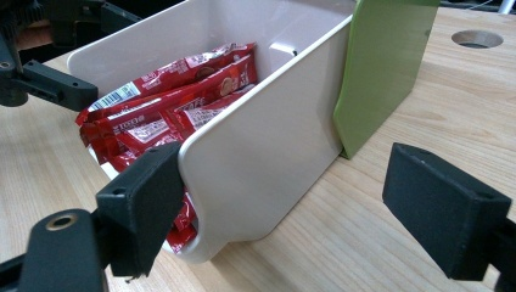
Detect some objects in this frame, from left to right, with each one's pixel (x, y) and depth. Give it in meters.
- red snack packet: [89, 132]; 0.164 m
- red snack packet: [104, 142]; 0.169 m
- red snack packet: [123, 161]; 0.170 m
- red snack packet: [138, 140]; 0.170 m
- red snack packet: [180, 72]; 0.195 m
- red snack packet: [186, 122]; 0.179 m
- red snack packet: [241, 73]; 0.218 m
- white plastic bin: [245, 169]; 0.126 m
- green plastic panel: [388, 39]; 0.166 m

